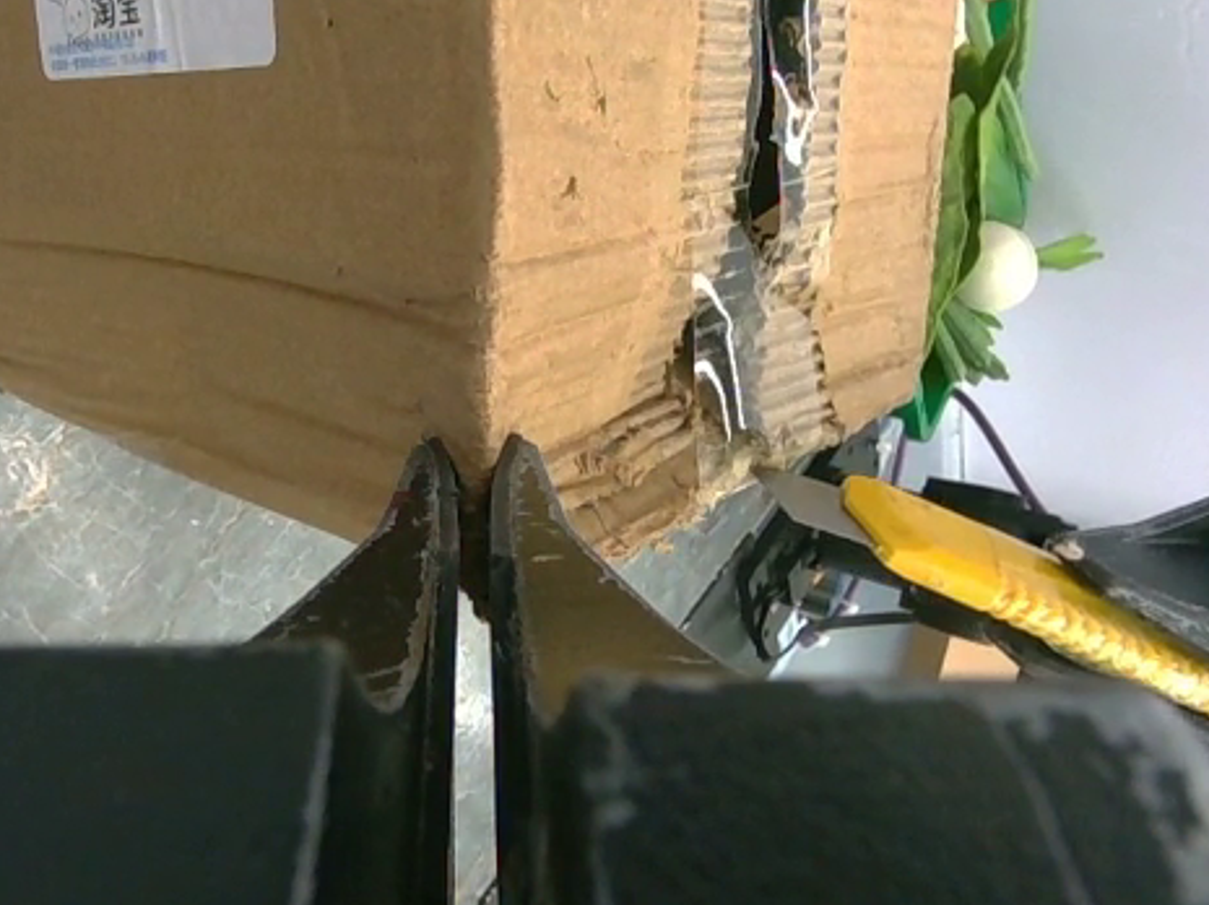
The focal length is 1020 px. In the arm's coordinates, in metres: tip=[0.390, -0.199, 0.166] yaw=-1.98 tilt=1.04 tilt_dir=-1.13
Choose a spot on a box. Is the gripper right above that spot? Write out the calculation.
Box: pixel (339, 42)
Spot straight below the gripper: (5, 346)
Offset right in the picture ~ -0.015 m (as if seen from straight overhead; perspective puts the point's pixel right of the landing spot)
Offset up in the picture ~ 0.060 m
Picture right, in the arm's axes = (cos(yaw), sin(yaw)) = (cos(-1.98), sin(-1.98)) = (-0.398, -0.917)
Picture up, in the arm's axes = (-sin(yaw), cos(yaw)) = (0.917, -0.398)
Move = offset right * picture right + offset up * picture up = -0.015 * (-0.398, -0.917) + 0.060 * (0.917, -0.398) = (0.061, -0.010) m
New position = tip + move = (0.390, -0.199) + (0.061, -0.010) = (0.451, -0.209) m
Distance to move = sqrt(0.061**2 + (-0.010)**2) = 0.062 m
Lined up (within 0.02 m)? 0.062 >= 0.02, so no
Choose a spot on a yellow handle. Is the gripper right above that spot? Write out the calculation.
Yellow handle: pixel (934, 550)
Spot straight below the gripper: (5, 346)
Offset right in the picture ~ 0.076 m
Offset up in the picture ~ -0.025 m
Picture right, in the arm's axes = (cos(yaw), sin(yaw)) = (cos(-1.98), sin(-1.98)) = (-0.398, -0.917)
Picture up, in the arm's axes = (-sin(yaw), cos(yaw)) = (0.917, -0.398)
Move = offset right * picture right + offset up * picture up = 0.076 * (-0.398, -0.917) + (-0.025) * (0.917, -0.398) = (-0.053, -0.060) m
New position = tip + move = (0.390, -0.199) + (-0.053, -0.060) = (0.337, -0.259) m
Distance to move = sqrt((-0.053)**2 + (-0.060)**2) = 0.080 m
Lined up (within 0.02 m)? 0.080 >= 0.02, so no
